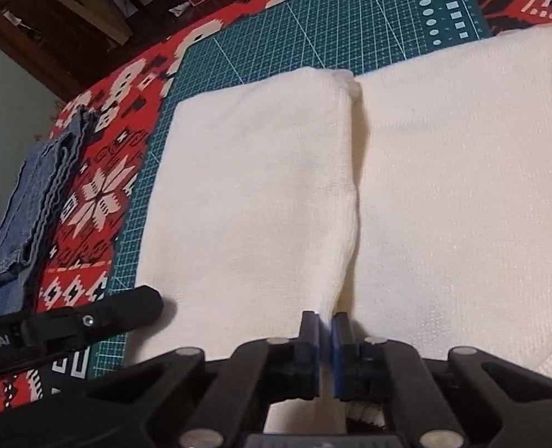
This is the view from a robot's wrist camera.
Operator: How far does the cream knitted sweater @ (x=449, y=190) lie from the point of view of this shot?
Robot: 7.0 inches
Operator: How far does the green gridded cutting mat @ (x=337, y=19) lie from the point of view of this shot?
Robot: 12.8 inches
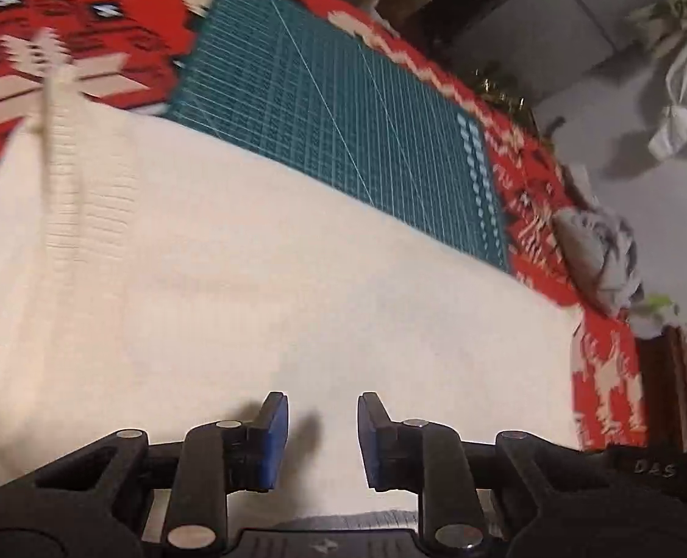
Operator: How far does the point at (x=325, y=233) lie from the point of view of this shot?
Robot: 9.4 inches
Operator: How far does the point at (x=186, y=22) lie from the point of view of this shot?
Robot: 9.7 inches
